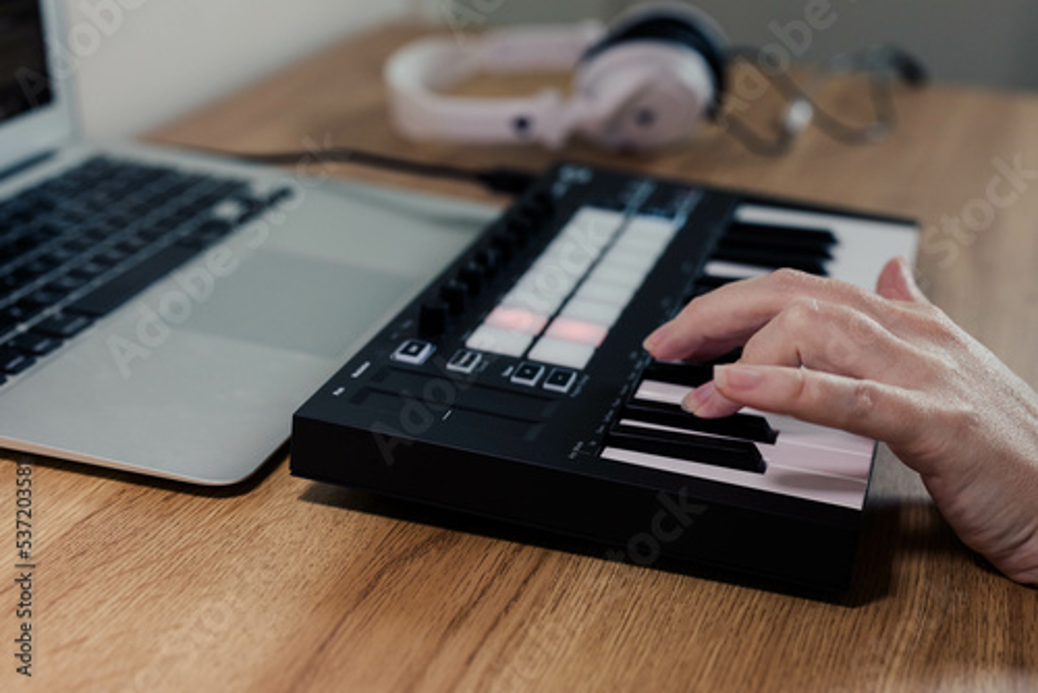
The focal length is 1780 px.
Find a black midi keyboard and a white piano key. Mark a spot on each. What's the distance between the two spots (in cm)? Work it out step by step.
Black midi keyboard: at (590, 389), depth ≈ 58.1 cm
White piano key: at (756, 480), depth ≈ 53.9 cm
Gap across the image ≈ 5.6 cm
Depth gap = 58.1 − 53.9 = 4.2 cm
Straight-line distance = √(gap across the image² + depth gap²) = √(5.6² + 4.2²) = 7.0 cm
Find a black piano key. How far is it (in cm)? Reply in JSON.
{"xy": [688, 447], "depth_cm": 55.0}
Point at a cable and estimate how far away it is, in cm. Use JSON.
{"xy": [418, 169], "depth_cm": 83.6}
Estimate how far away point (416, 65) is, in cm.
95.6
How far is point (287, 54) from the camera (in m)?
1.069
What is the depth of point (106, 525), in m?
0.559
